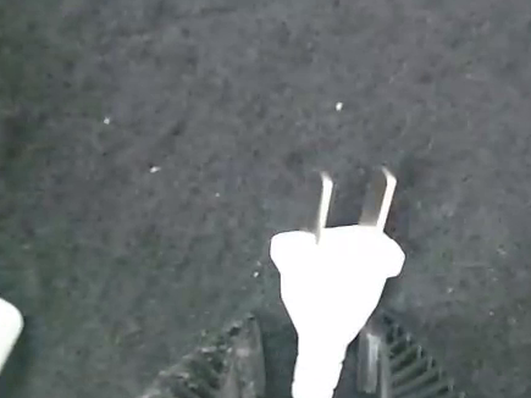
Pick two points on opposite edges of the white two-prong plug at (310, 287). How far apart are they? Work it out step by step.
Actual size ≈ 2.2 cm
Opposite edges: (277, 270), (368, 319)
Apparent size = √((368 - 277)² + (319 - 270)²) = 103 px
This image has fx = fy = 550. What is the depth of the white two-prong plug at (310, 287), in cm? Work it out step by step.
Distance = focal length × actual size / apparent size = 550 × 2.2 / 103 = 11.7 cm
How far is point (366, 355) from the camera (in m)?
0.11
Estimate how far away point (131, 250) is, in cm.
11.5
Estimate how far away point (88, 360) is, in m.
0.12
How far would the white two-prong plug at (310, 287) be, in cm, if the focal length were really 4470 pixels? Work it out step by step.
Distance = focal length × actual size / apparent size = 4470 × 2.2 / 103 = 95.5 cm
